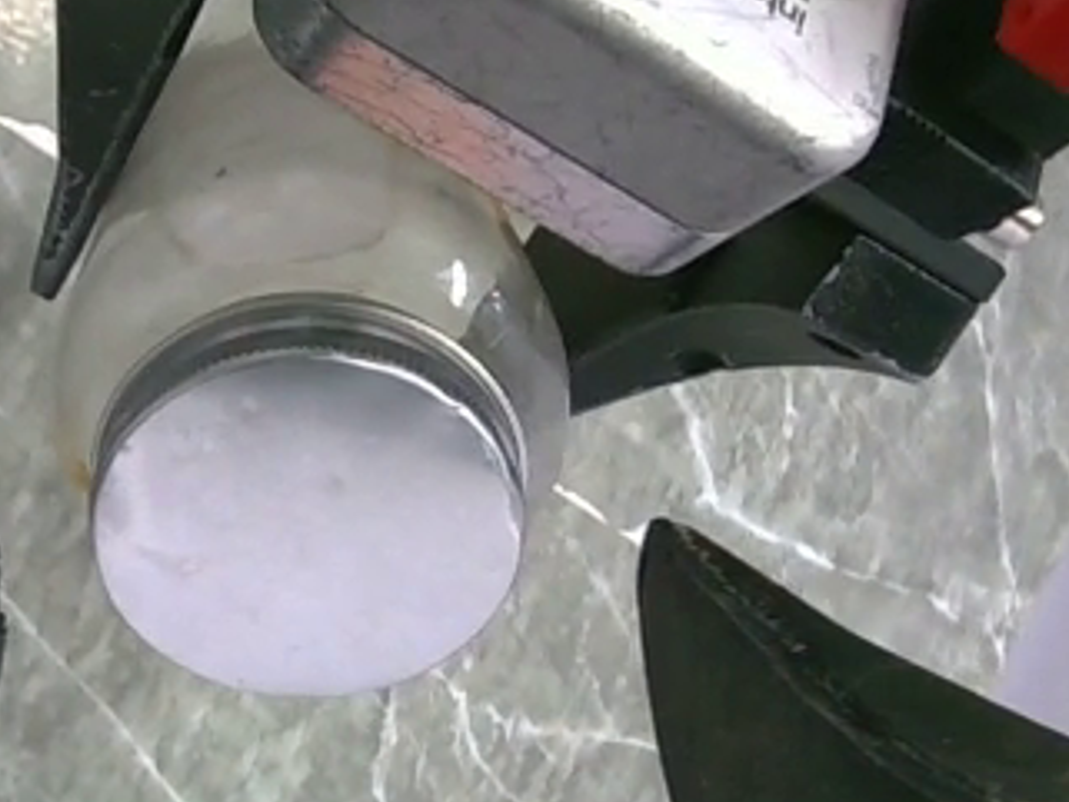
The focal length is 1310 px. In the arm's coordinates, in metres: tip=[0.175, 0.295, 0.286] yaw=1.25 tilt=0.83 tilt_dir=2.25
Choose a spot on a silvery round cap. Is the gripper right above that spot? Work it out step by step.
Silvery round cap: pixel (311, 507)
Going straight down, the gripper lands at: (280, 533)
Error right in the image ≈ 0.003 m
Error up in the image ≈ 0.003 m
Image right, in the arm's axes = (cos(yaw), sin(yaw)) = (cos(1.25), sin(1.25)) = (0.315, 0.949)
Image up, in the arm's axes = (-sin(yaw), cos(yaw)) = (-0.949, 0.315)
Move = error right × image right + error up × image up = 0.003 × (0.315, 0.949) + 0.003 × (-0.949, 0.315) = (-0.002, 0.004) m
Goal = tip + move = (0.175, 0.295) + (-0.002, 0.004) = (0.173, 0.299) m
Distance to move = √((-0.002)² + 0.004²) = 0.004 m
Lined up (within 0.02 m)? 0.004 < 0.02, so yes
